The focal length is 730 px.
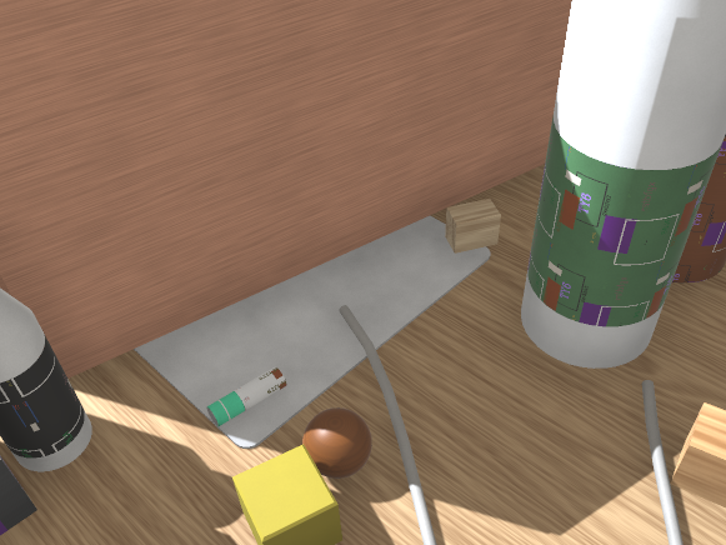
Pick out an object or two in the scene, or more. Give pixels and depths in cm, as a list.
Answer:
- bottle (6, 364): 37.1 cm
- cube (289, 509): 36.2 cm

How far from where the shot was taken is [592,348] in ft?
1.508

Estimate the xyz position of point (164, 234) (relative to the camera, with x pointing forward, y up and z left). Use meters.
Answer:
(0.458, 0.024, 0.124)

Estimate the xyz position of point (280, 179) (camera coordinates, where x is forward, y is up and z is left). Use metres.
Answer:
(0.484, 0.061, 0.054)

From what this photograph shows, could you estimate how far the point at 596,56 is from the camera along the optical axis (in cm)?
34.6

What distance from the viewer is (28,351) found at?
1.243 ft

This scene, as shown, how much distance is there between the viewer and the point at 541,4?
1.718ft

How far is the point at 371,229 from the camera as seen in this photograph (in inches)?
22.09

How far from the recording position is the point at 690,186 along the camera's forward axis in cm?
38.0

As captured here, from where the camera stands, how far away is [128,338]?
1.607 ft

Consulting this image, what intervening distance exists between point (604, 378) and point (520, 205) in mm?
181

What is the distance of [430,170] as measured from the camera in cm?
55.9
